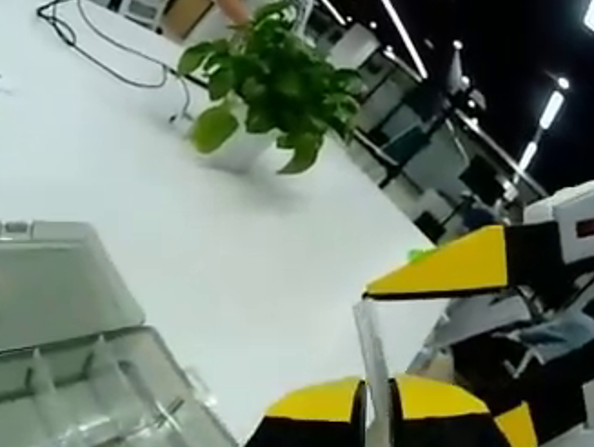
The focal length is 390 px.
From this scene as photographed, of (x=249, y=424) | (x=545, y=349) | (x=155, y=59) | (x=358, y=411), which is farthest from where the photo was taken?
(x=545, y=349)

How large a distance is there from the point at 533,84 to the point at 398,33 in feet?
7.103

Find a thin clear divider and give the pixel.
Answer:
(371, 355)

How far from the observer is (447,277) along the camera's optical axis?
11.3 centimetres

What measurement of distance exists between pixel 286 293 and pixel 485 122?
18.129ft

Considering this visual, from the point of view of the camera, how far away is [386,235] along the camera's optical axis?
1.223m

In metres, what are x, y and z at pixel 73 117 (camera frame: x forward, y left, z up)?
(0.467, 0.328, 0.143)

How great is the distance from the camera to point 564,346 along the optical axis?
6.163ft

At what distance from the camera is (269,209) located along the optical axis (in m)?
0.735

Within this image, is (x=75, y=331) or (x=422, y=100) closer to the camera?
(x=75, y=331)

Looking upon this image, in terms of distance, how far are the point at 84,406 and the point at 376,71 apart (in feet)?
18.706

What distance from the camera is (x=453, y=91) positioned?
1.981 m

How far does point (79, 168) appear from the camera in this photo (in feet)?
1.354

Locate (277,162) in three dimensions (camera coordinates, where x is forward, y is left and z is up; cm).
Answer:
(100.1, 5.5, 15.9)

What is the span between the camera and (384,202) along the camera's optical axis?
165.5 centimetres

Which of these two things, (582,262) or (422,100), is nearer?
(582,262)

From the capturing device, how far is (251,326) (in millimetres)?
440

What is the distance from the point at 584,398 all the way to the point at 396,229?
1.359 meters
